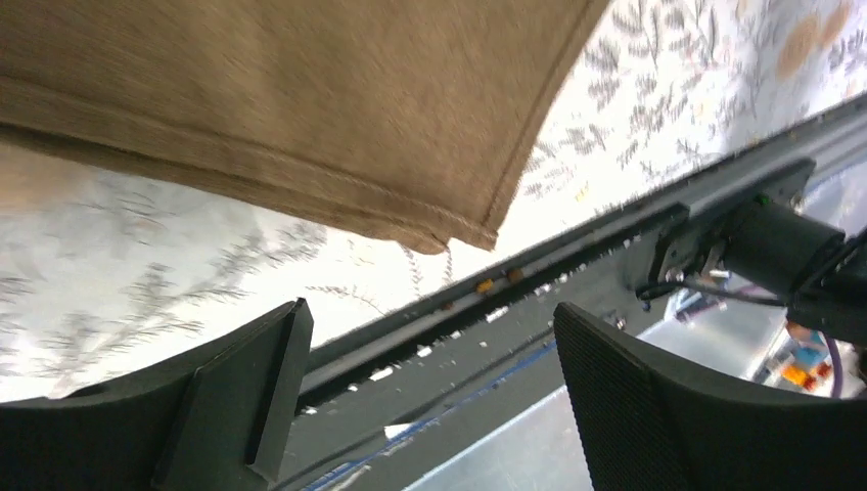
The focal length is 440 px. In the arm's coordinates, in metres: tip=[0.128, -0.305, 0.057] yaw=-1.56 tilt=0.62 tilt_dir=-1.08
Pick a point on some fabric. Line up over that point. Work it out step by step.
Fabric: at (345, 112)
Spot straight below the gripper: (370, 241)
Gap right in the image ≈ -0.006 m
Gap up in the image ≈ 0.056 m
Image right, in the arm's axes = (cos(yaw), sin(yaw)) = (cos(-1.56), sin(-1.56)) = (0.011, -1.000)
Image up, in the arm's axes = (-sin(yaw), cos(yaw)) = (1.000, 0.011)
Move = gap right × image right + gap up × image up = -0.006 × (0.011, -1.000) + 0.056 × (1.000, 0.011) = (0.056, 0.007) m
Target = tip + move = (0.128, -0.305) + (0.056, 0.007) = (0.184, -0.298) m
Distance to move = √(0.056² + 0.007²) = 0.056 m
Lined up already (within 0.02 m)? 0.056 ≥ 0.02, so no
